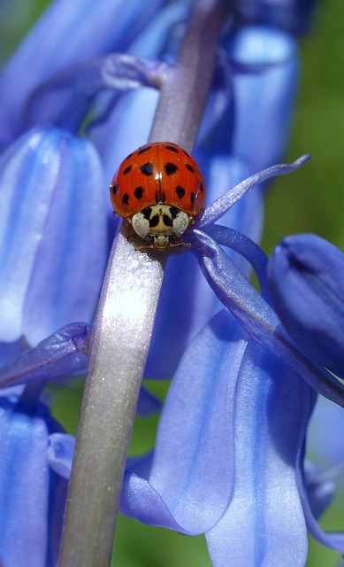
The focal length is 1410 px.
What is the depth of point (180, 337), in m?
0.09
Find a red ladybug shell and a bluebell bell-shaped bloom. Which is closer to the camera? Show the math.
Red ladybug shell: pixel (157, 181), depth ≈ 7.8 cm
Bluebell bell-shaped bloom: pixel (262, 93), depth ≈ 10.5 cm
Comparison: 7.8 < 10.5
Closer: red ladybug shell
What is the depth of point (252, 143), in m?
0.10
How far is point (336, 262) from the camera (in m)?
0.07
